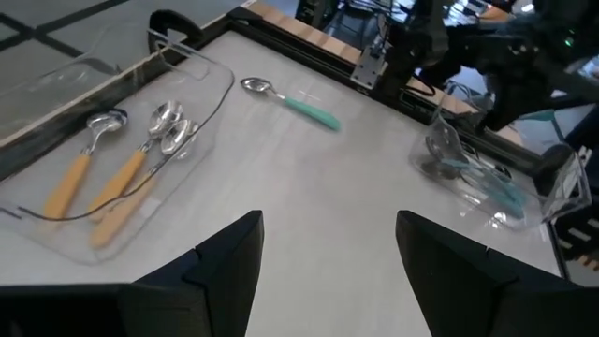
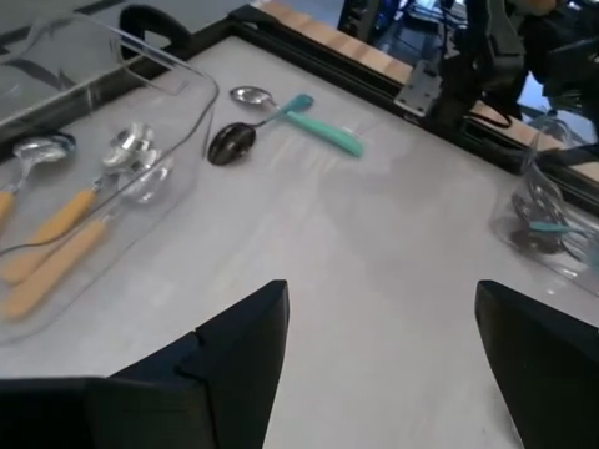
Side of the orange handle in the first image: left.
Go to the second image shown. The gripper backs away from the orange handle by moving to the right.
